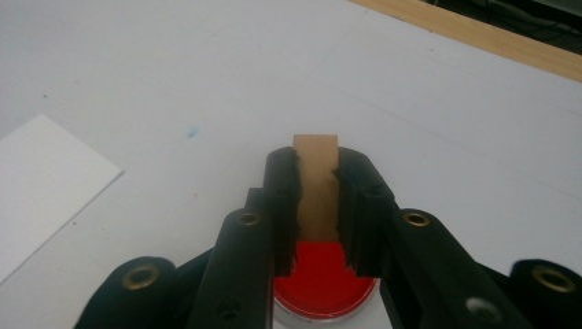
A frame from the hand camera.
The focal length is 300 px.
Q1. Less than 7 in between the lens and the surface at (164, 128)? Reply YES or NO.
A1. NO.

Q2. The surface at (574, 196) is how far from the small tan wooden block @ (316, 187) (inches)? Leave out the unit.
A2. 10.3

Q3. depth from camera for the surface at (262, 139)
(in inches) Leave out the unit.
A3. 10.0

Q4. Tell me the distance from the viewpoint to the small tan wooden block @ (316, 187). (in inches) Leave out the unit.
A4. 3.8

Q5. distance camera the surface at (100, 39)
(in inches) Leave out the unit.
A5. 12.5

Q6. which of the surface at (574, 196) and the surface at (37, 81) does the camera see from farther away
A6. surface at (37, 81)

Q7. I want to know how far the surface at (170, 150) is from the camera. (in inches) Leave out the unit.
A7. 9.6

